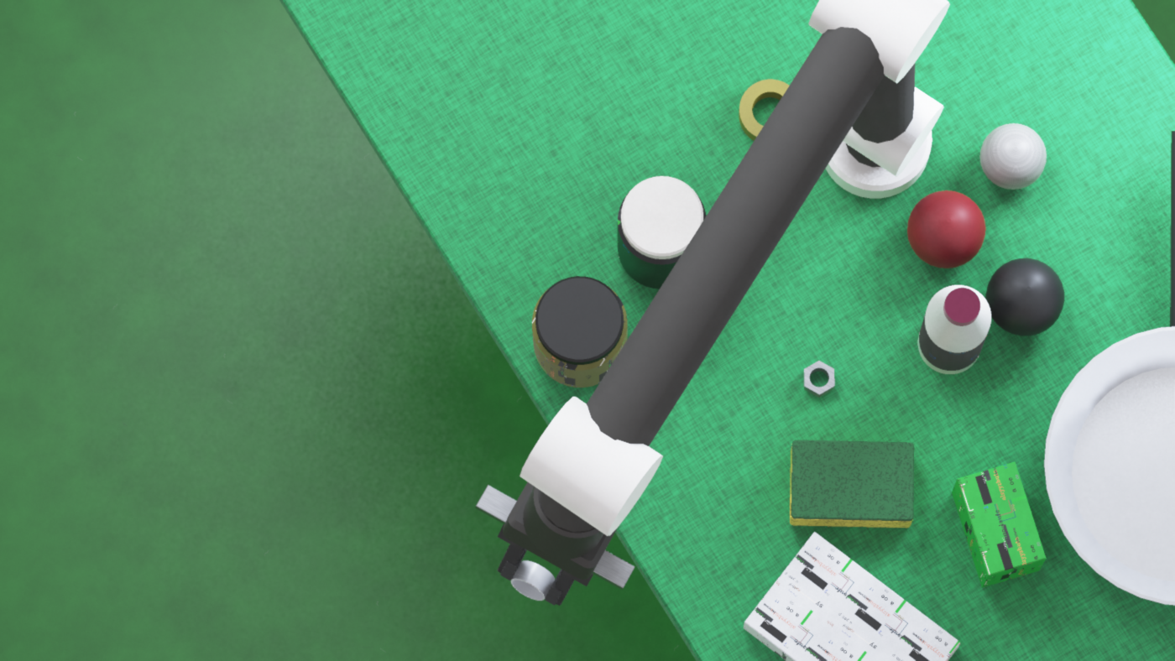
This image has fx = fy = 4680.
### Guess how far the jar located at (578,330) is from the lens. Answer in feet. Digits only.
12.8

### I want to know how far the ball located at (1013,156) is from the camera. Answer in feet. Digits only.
13.1

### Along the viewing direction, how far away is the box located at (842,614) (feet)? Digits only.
12.9

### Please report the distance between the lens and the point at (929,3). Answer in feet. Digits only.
11.4

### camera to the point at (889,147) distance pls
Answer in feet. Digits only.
12.8

